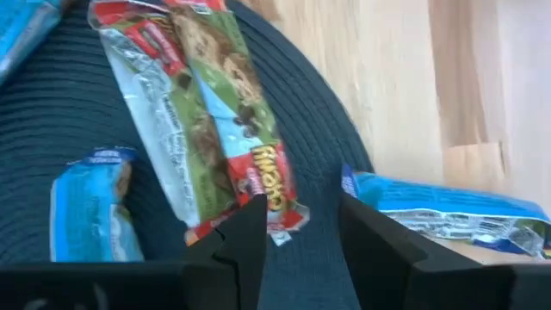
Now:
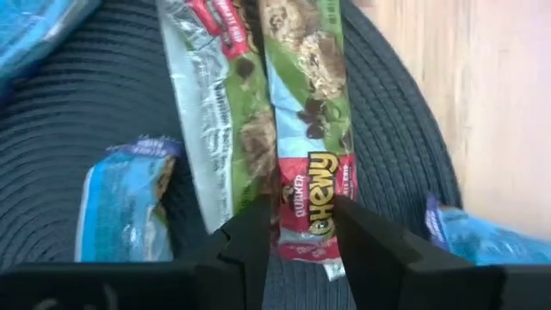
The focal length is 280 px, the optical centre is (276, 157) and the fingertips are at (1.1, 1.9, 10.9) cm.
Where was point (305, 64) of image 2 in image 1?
[230, 78]
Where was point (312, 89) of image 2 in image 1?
[241, 98]
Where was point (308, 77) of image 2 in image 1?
[236, 88]
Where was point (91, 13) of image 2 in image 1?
[37, 46]
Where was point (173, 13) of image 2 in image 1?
[116, 45]
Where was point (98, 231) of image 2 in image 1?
[69, 230]
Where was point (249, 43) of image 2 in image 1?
[184, 61]
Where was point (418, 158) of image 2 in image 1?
[334, 136]
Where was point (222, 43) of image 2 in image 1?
[162, 64]
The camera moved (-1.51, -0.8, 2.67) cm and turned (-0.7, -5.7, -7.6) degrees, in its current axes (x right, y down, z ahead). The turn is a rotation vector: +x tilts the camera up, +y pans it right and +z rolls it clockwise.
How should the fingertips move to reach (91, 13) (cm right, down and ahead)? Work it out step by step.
In image 1: (37, 46)
Lens distortion: small, but the shift is too small to rely on once the turn is undone
Depth ≈ 12.2 cm
Right of the camera = (x - centre x) · depth / focal length = (91 - 276) · 12.2 / 280 = -8.1 cm
Down from the camera = (y - centre y) · depth / focal length = (13 - 157) · 12.2 / 280 = -6.3 cm
From the fingertips = (right, down, depth) - fingertips = (-8.1, -6.3, 12.2) - (1.1, 1.9, 10.9) = (-9.2, -8.2, 1.3) cm
Between the fingers? no
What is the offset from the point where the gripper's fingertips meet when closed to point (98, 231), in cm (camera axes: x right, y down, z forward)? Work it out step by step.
In image 1: (69, 230)
Lens distortion: small
Corrected for the turn = (69, 230) rotated by (0.7, 5.7, 7.6) degrees = (103, 197)
Disparity in y = 197 - 231 = -34 px
Pixels from centre = 197 - 157 = 40 px
Depth = (focal length · move down - pixels from centre · move ahead) / disparity = (280 · (-0.8) - 40 · 2.67) / (-34) = (-224 - 106.8) / (-34) = -330.8 / (-34) = 9.7 cm
Right of the camera = (x - centre x) · depth / focal length = (98 - 276) · 9.7 / 280 = -6.2 cm
Down from the camera = (y - centre y) · depth / focal length = (231 - 157) · 9.7 / 280 = 2.6 cm
From the fingertips = (right, down, depth) - fingertips = (-6.2, 2.6, 9.7) - (1.1, 1.9, 10.9) = (-7.3, 0.7, -1.2) cm
Between the fingers? no
